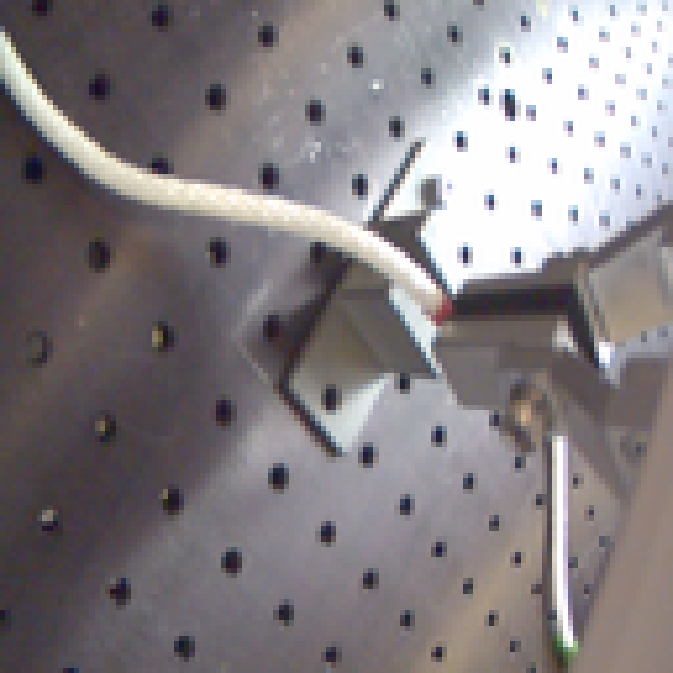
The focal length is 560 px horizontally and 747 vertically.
Q: Along the viewing direction, how far away is the grey angle fixture seen at (354, 339), in inches? Round it. Leave out the unit.
A: 7
Q: Depth estimate for the spot at (496, 496), please. In inches, please. Round it. Leave out the unit.
A: 9
Q: How far from the spot at (333, 544) is the grey angle fixture seen at (354, 339), in inches? Round it. Leave out the unit.
A: 2
Q: How far into the scene is the spot at (107, 107), counting from the camera, in inches? Round it. Leave out the unit.
A: 5
Q: How much further from the camera does the spot at (591, 586) appear to be than the spot at (65, 49), in inches? Round it. Leave out the unit.
A: 7
Q: Calculate the distance from the spot at (65, 49) to the spot at (591, 586). In inches, please. Round it. Leave out the unit.
A: 13
Q: Which is further off, the spot at (333, 544) or the spot at (491, 470)?
A: spot at (491, 470)
Q: Determine the distance from the spot at (496, 496) to the spot at (107, 107). In inches, please. Round it. Leave out the unit.
A: 8
